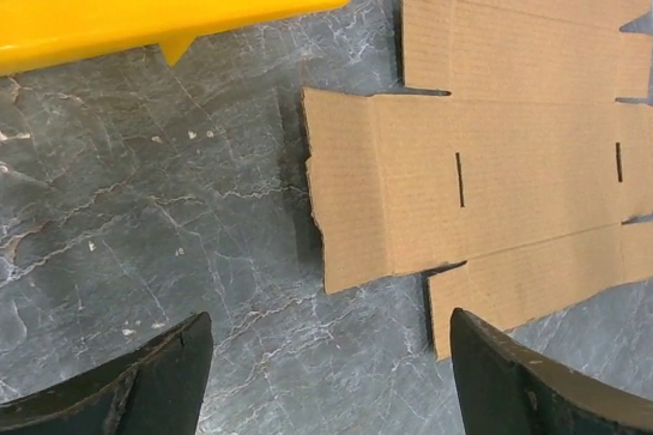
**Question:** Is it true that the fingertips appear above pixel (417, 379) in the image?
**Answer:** Yes.

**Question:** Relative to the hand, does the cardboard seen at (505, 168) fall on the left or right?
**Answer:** Right for the cardboard seen at (505, 168).

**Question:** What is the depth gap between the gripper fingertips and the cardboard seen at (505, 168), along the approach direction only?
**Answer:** I'd say 14.4 centimeters.

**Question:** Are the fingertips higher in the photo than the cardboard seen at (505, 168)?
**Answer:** No.

